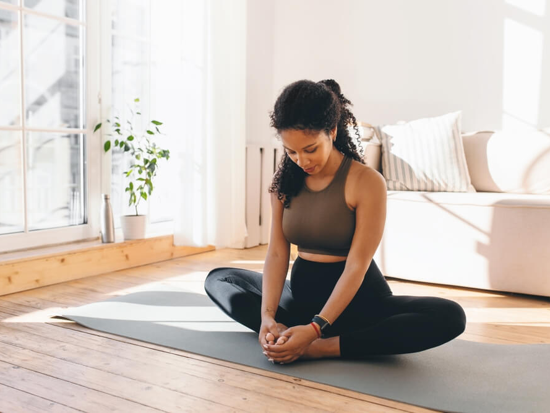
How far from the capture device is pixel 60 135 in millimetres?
2993

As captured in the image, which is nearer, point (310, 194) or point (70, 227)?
point (310, 194)

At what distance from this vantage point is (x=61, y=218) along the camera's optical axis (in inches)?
119

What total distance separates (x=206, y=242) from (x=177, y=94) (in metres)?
0.92

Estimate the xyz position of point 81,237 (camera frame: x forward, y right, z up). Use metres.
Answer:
(3.12, -1.06, -0.17)

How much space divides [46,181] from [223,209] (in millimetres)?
1128

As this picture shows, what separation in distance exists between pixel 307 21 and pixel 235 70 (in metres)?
0.92

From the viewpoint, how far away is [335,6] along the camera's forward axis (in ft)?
13.6

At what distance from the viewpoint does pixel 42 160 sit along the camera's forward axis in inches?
114

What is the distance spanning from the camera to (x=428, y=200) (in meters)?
2.94

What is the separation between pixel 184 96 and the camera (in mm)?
3436

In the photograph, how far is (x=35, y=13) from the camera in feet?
9.21

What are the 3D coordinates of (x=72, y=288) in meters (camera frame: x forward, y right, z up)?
(2.67, -0.96, -0.39)

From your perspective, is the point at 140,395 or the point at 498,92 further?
the point at 498,92

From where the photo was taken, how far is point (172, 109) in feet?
11.2

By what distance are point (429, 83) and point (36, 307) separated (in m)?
2.82

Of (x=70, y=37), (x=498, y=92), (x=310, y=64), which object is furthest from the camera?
(x=310, y=64)

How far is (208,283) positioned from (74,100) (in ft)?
5.17

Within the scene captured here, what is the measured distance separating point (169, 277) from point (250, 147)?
1.29 meters

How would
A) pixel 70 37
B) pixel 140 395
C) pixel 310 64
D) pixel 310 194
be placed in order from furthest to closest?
pixel 310 64 > pixel 70 37 > pixel 310 194 > pixel 140 395

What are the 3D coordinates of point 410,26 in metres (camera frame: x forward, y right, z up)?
(3.89, 0.92, 1.22)

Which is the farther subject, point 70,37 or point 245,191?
point 245,191

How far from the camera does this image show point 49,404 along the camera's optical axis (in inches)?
55.9
